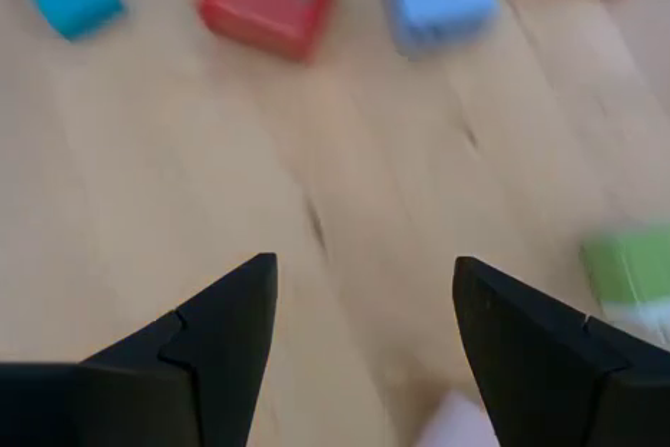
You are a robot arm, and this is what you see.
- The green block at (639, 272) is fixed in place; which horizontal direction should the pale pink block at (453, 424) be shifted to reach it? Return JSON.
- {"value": "right"}
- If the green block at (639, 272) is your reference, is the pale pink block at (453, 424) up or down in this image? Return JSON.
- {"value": "down"}
